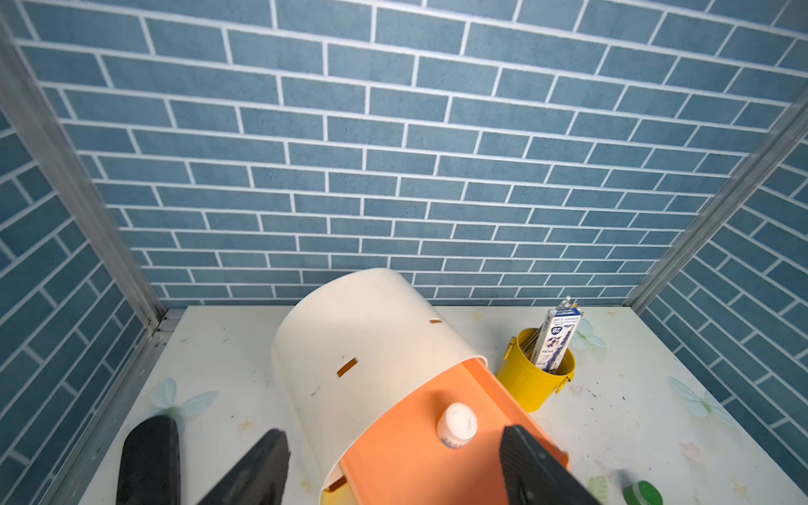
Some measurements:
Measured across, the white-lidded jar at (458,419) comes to 4.2 centimeters.
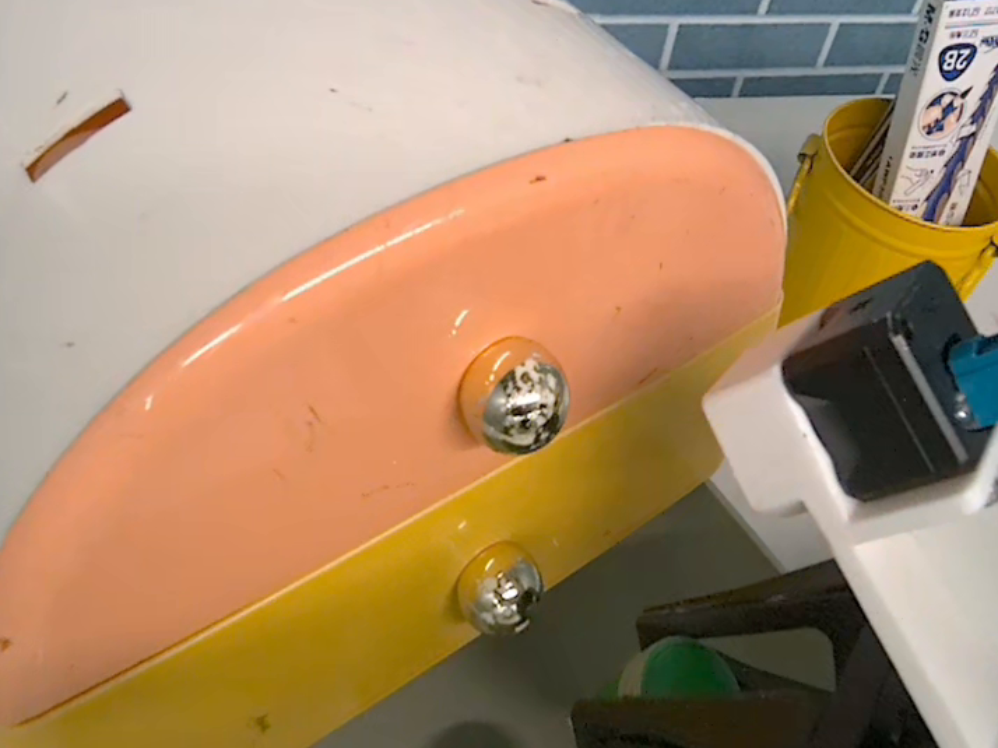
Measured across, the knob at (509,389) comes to 2.3 centimeters.
